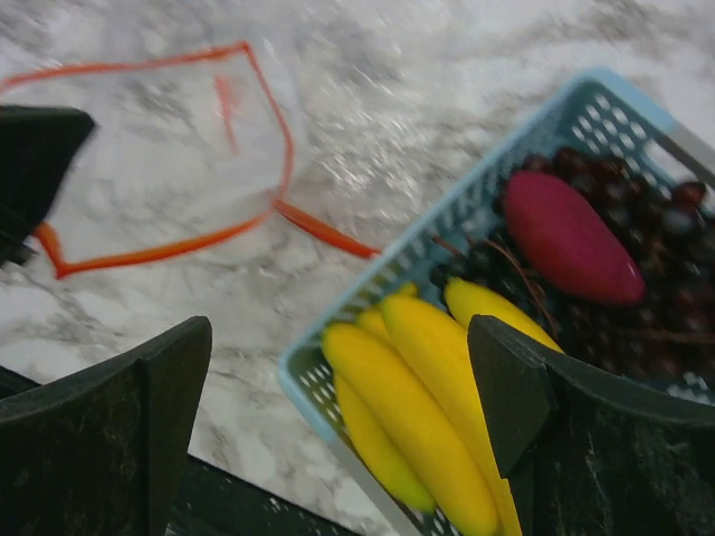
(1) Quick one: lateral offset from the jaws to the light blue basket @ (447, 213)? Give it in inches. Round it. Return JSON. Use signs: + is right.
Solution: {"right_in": 3}
